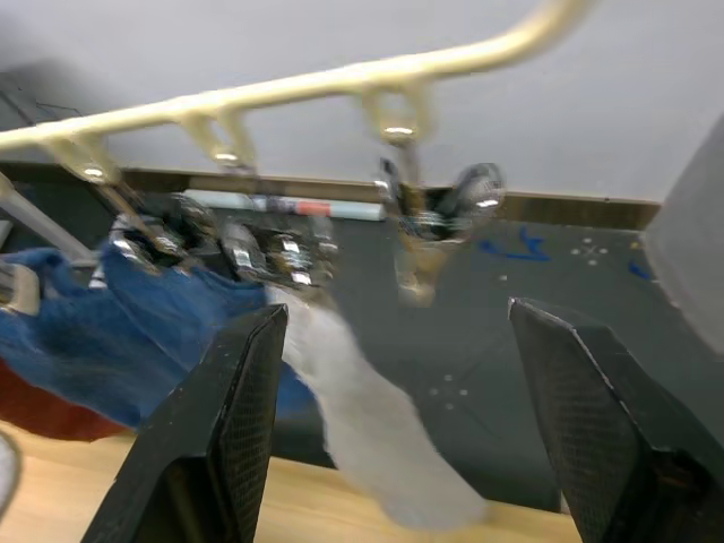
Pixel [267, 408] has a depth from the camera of 3 inches.
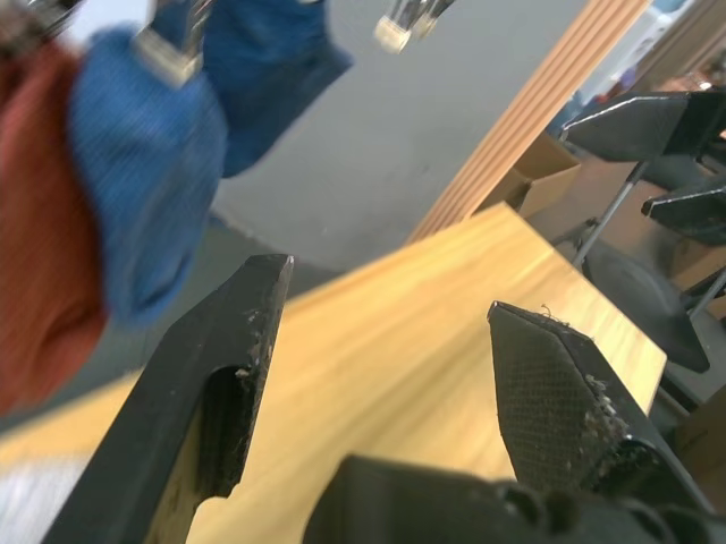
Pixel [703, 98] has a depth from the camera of 7 inches.
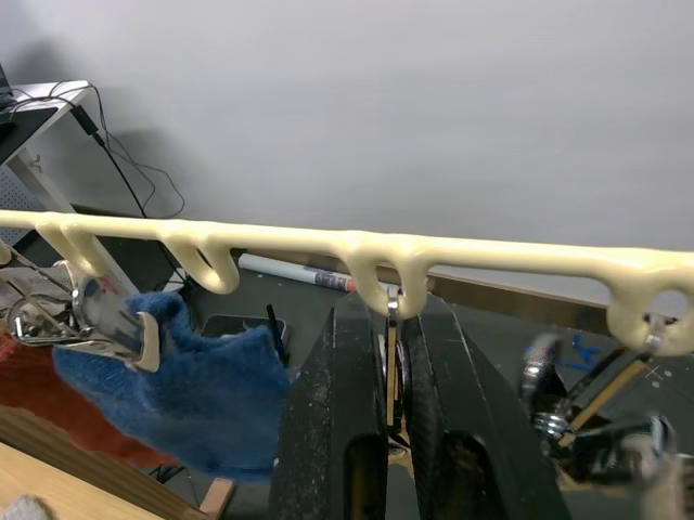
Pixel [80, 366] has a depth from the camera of 7 inches.
